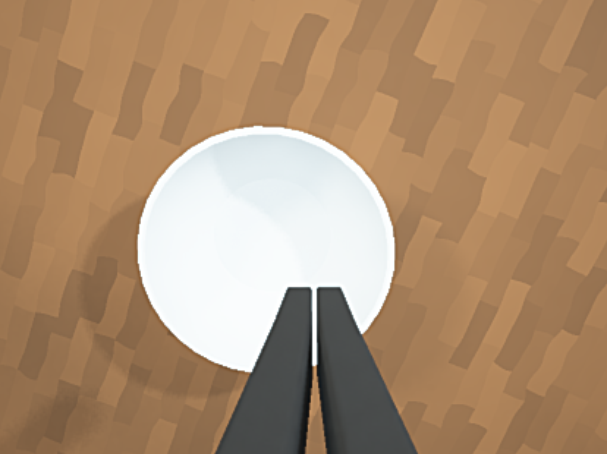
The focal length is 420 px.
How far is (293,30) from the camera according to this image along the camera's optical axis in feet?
0.651

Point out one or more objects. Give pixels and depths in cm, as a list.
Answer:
- bowl [260,239]: 22.4 cm

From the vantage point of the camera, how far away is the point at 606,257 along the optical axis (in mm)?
227

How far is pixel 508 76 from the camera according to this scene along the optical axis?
0.202 metres

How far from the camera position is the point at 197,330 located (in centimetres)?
21.1

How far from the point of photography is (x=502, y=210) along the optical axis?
0.725 feet

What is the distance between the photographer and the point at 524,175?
0.216m

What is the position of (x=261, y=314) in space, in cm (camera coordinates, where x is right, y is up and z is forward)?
(-2.2, -4.5, 22.7)

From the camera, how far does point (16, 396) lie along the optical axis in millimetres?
257

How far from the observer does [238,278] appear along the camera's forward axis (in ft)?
0.755
